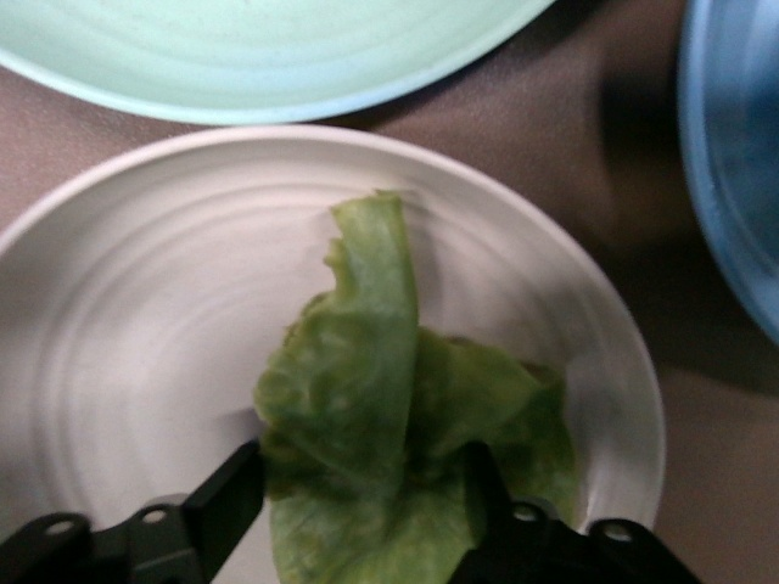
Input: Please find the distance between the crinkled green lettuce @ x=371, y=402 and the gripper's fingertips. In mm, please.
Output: About 53 millimetres.
